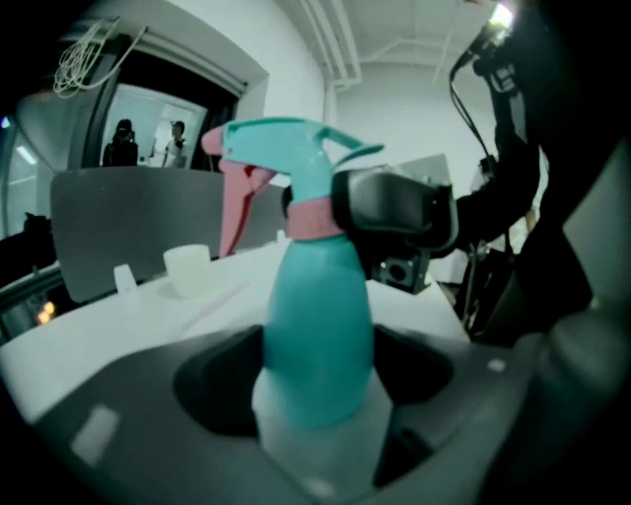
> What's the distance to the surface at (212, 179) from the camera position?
32.5 cm
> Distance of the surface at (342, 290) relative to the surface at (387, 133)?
219.7 cm
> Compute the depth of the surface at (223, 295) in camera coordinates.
23.0 cm
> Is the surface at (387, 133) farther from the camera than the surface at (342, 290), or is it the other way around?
the surface at (387, 133)
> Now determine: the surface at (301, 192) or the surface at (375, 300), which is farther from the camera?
the surface at (375, 300)
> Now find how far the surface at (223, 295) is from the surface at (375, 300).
27.0 cm
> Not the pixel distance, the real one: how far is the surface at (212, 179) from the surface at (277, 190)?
28.7 cm
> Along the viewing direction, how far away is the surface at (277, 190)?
58.0 cm
